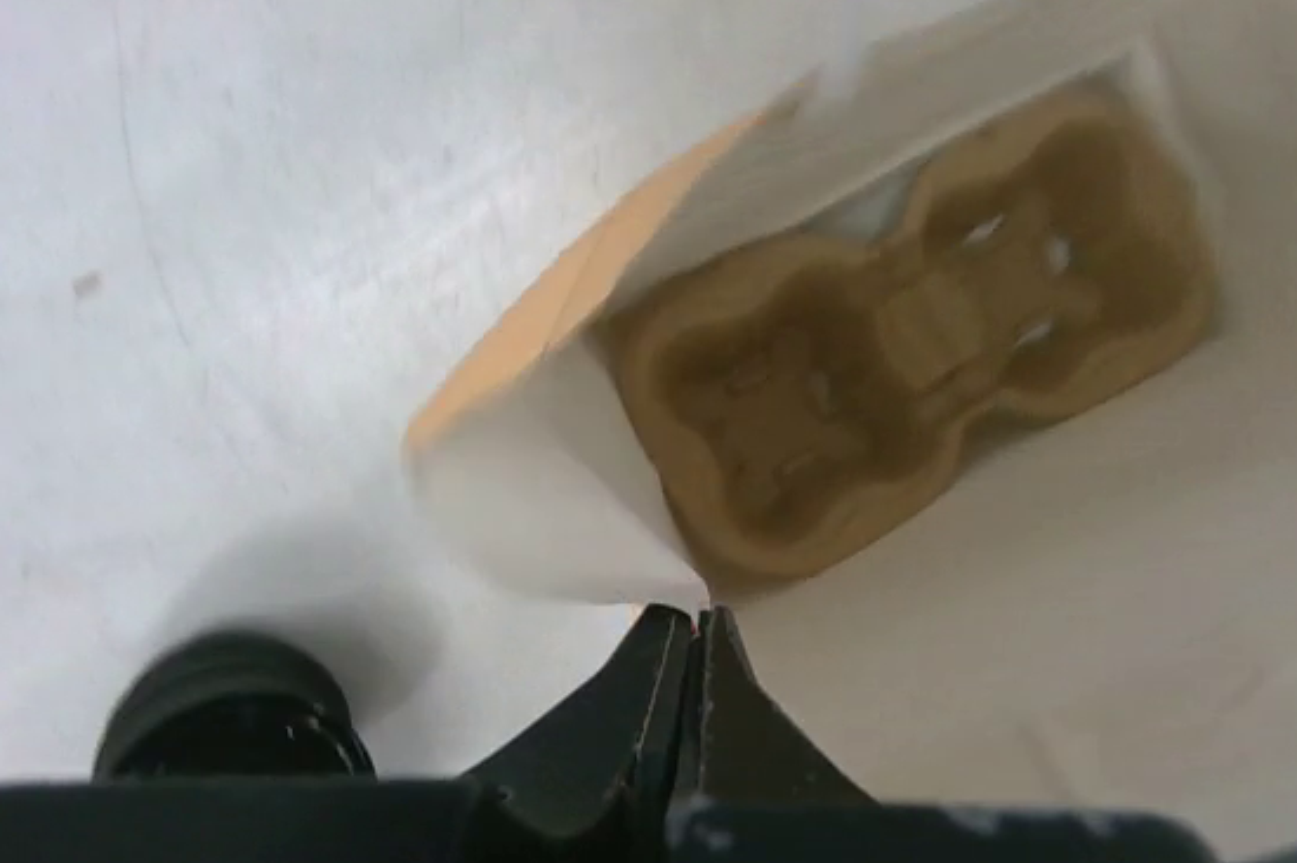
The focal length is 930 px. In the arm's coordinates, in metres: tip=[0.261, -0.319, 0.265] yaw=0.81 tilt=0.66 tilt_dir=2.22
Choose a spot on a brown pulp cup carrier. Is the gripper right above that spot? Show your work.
Brown pulp cup carrier: pixel (810, 378)
Where the gripper would land: (657, 441)
Gap right in the image ≈ 0.059 m
Gap up in the image ≈ 0.018 m
Image right, in the arm's axes = (cos(yaw), sin(yaw)) = (cos(0.81), sin(0.81)) = (0.689, 0.724)
Image up, in the arm's axes = (-sin(yaw), cos(yaw)) = (-0.724, 0.689)
Move = gap right × image right + gap up × image up = 0.059 × (0.689, 0.724) + 0.018 × (-0.724, 0.689) = (0.028, 0.055) m
Target = tip + move = (0.261, -0.319) + (0.028, 0.055) = (0.289, -0.264) m
Distance to move = √(0.028² + 0.055²) = 0.062 m
Lined up (within 0.02 m)? 0.062 ≥ 0.02, so no
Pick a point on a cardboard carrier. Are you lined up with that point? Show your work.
Cardboard carrier: pixel (1041, 371)
Where the gripper would land: (657, 441)
Gap right in the image ≈ 0.146 m
Gap up in the image ≈ 0.021 m
Image right, in the arm's axes = (cos(yaw), sin(yaw)) = (cos(0.81), sin(0.81)) = (0.689, 0.724)
Image up, in the arm's axes = (-sin(yaw), cos(yaw)) = (-0.724, 0.689)
Move = gap right × image right + gap up × image up = 0.146 × (0.689, 0.724) + 0.021 × (-0.724, 0.689) = (0.085, 0.120) m
Target = tip + move = (0.261, -0.319) + (0.085, 0.120) = (0.346, -0.199) m
Distance to move = √(0.085² + 0.120²) = 0.147 m
Lined up (within 0.02 m)? 0.147 ≥ 0.02, so no
